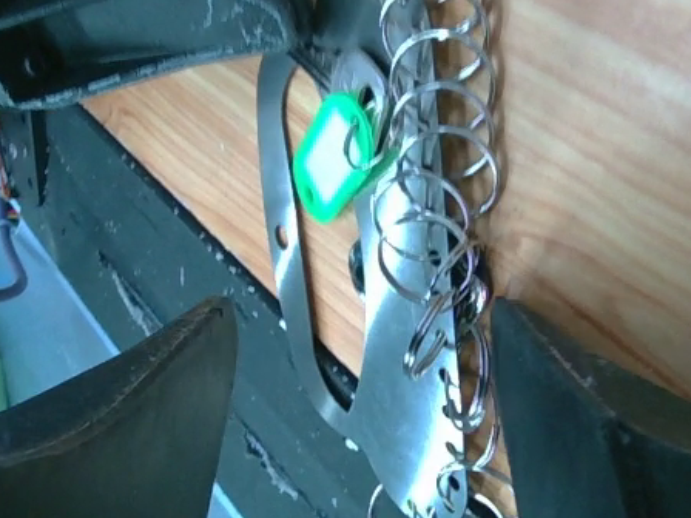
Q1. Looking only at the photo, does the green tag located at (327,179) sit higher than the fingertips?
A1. Yes.

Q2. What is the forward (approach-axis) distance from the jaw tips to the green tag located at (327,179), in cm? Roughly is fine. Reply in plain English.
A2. The axial distance from the jaws to the green tag located at (327,179) is 4 cm.

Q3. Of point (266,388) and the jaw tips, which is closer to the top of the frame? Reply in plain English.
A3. The jaw tips are closer to the top edge than point (266,388).

